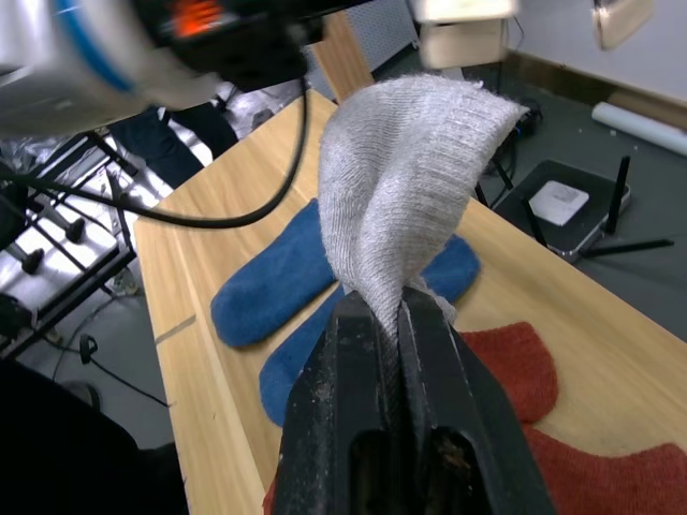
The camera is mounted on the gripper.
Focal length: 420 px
measured depth of point x=90, y=31: 0.139 meters.
point x=347, y=364 distance to camera: 0.066 meters.
point x=269, y=82 observed depth: 0.157 meters.
less depth (point x=306, y=371 vs point x=465, y=87): Point x=306, y=371.
